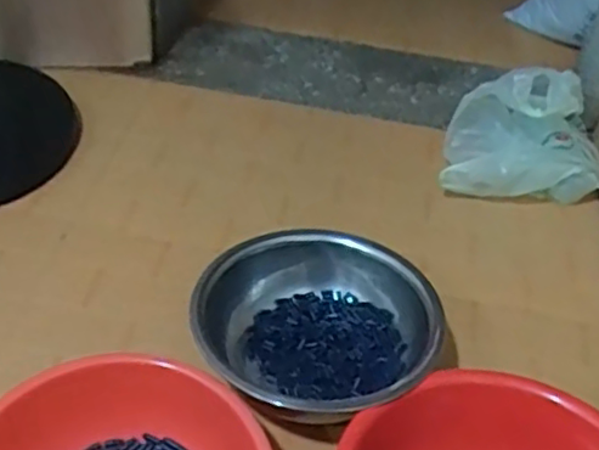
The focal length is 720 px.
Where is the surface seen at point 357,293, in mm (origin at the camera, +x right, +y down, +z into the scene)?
(85, 100, 1046)

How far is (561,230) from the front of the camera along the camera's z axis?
130.3cm

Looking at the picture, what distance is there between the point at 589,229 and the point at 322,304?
554 millimetres

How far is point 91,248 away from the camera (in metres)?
1.112

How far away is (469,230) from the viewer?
130.3cm

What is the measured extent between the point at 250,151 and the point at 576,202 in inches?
23.49

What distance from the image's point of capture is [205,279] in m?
0.965

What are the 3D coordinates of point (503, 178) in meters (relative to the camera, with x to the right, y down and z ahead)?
(0.353, -0.081, 1.252)

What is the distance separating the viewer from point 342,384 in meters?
0.968

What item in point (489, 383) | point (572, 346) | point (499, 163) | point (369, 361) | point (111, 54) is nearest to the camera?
point (489, 383)

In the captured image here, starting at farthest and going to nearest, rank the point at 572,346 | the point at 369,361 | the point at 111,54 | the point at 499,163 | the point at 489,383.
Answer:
1. the point at 111,54
2. the point at 499,163
3. the point at 572,346
4. the point at 369,361
5. the point at 489,383

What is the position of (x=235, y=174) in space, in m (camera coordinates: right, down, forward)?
(-0.112, -0.088, 1.242)

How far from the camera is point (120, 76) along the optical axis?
4.753 feet

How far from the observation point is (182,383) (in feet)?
2.868

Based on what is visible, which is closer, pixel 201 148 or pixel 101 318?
pixel 101 318

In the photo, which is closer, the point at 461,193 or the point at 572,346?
the point at 572,346

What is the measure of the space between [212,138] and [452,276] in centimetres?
51.1

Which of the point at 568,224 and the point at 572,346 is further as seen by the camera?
the point at 568,224

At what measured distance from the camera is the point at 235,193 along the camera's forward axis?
122.8 centimetres

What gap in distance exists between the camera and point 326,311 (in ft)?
3.452

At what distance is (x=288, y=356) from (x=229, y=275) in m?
0.141

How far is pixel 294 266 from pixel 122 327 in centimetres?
26.9

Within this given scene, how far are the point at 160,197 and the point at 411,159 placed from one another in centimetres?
47.0
